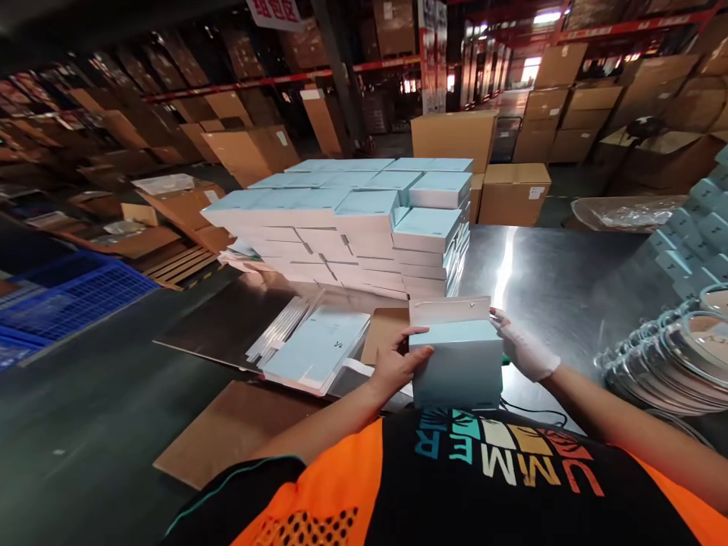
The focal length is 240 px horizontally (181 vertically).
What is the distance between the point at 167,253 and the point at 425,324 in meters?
3.67

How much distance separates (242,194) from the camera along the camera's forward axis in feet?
2.82

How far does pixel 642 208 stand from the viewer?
1330 mm

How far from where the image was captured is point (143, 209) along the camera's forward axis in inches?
112.29

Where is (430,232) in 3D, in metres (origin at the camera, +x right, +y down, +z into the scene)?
(0.164, -0.130, 0.558)

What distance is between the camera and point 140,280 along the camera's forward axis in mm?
2686

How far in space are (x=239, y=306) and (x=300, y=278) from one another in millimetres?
578

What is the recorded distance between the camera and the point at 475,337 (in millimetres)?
326

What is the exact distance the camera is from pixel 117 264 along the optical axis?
2455mm

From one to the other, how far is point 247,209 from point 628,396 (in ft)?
3.73

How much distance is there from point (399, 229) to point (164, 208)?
261.7cm

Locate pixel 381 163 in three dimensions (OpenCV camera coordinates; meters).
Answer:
(0.070, -0.530, 0.888)

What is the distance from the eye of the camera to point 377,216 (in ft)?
1.82

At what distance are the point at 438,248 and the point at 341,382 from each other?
0.61 metres

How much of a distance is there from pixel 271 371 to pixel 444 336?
62.4cm

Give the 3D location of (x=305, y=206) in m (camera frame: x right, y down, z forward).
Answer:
(-0.143, -0.227, 0.664)

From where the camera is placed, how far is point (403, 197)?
681 millimetres

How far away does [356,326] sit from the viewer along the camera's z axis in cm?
80.1
